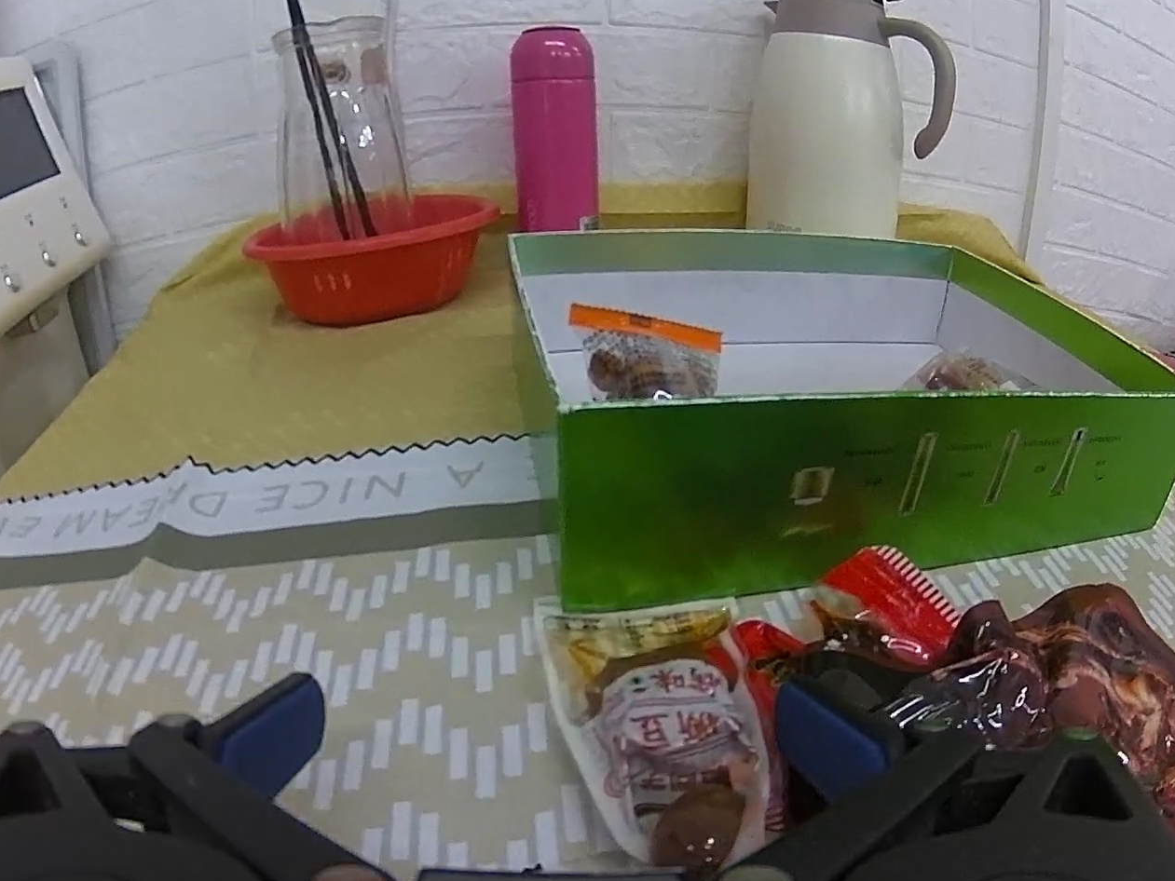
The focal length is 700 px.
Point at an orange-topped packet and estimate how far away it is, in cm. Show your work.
Location: (643, 351)
Edge pixels: (585, 350), (718, 371)
Span in the image = sqrt((718 - 585)^2 + (371 - 350)^2) = 135 px
Physical span: about 4.9 cm
Distance from the camera = focal length * physical span / span in the image = 700 * 4.9 / 135 = 25.4 cm
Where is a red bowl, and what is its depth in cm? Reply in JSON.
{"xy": [373, 263], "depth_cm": 39.9}
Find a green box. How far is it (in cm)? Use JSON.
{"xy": [862, 491], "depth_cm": 19.4}
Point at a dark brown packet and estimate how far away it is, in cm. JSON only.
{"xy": [1095, 686], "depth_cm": 13.2}
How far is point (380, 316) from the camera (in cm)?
43.3
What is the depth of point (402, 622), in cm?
20.8
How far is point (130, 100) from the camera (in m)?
0.441
